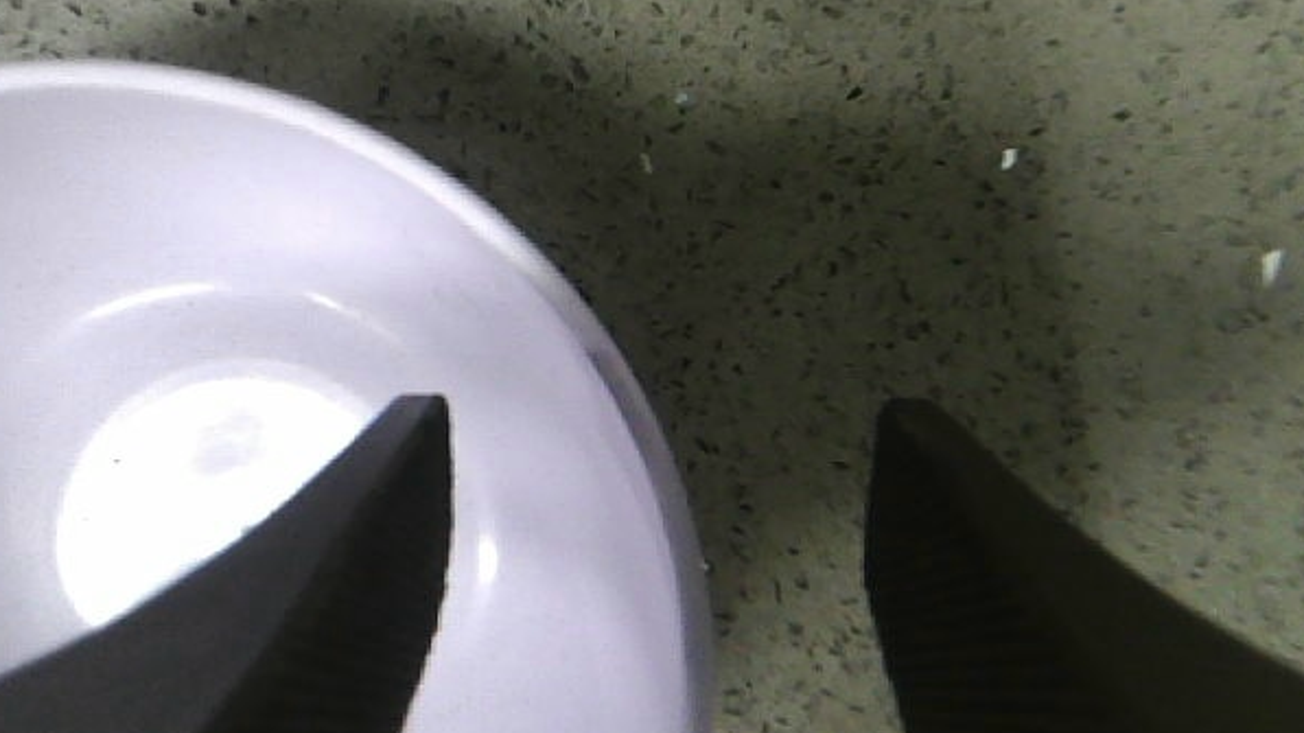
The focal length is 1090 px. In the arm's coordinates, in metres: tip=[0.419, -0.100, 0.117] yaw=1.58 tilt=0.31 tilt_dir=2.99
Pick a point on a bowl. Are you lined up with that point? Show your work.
Bowl: pixel (211, 373)
Where the gripper would land: (668, 475)
Offset right in the picture ~ -0.066 m
Offset up in the picture ~ 0.001 m
Picture right, in the arm's axes = (cos(yaw), sin(yaw)) = (cos(1.58), sin(1.58)) = (-0.009, 1.000)
Picture up, in the arm's axes = (-sin(yaw), cos(yaw)) = (-1.000, -0.009)
Move = offset right * picture right + offset up * picture up = -0.066 * (-0.009, 1.000) + 0.001 * (-1.000, -0.009) = (0.000, -0.066) m
Goal = tip + move = (0.419, -0.100) + (0.000, -0.066) = (0.419, -0.166) m
Distance to move = sqrt(0.000**2 + (-0.066)**2) = 0.066 m
Lined up (within 0.02 m)? 0.066 >= 0.02, so no
